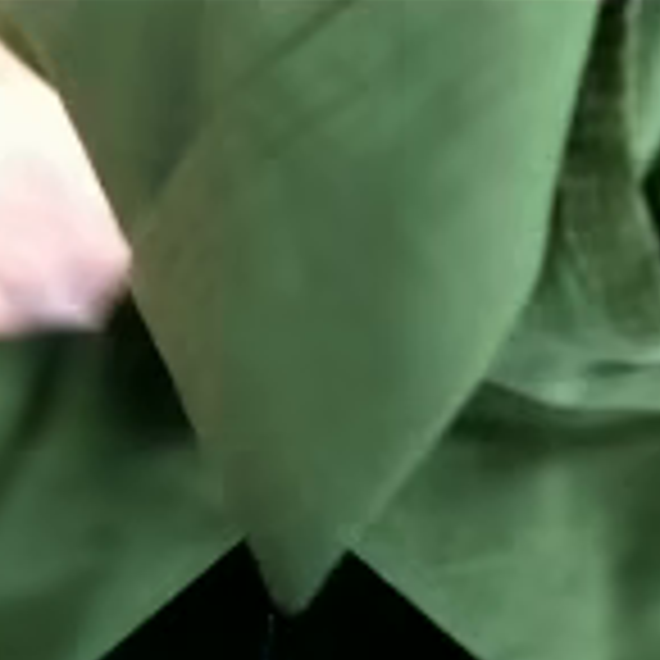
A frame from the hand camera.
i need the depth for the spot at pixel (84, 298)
The depth of the spot at pixel (84, 298) is 17.2 centimeters.
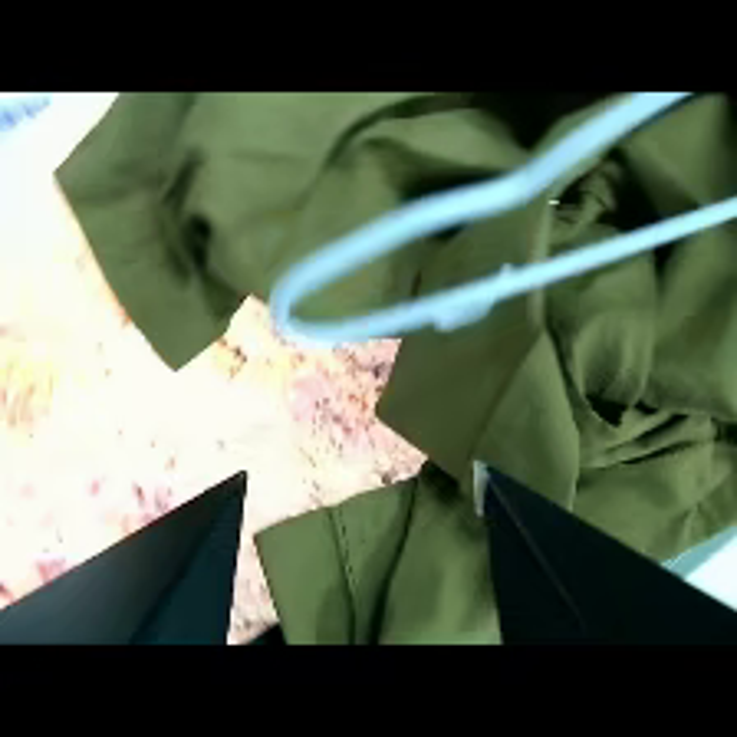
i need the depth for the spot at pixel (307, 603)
The depth of the spot at pixel (307, 603) is 33.3 centimeters.
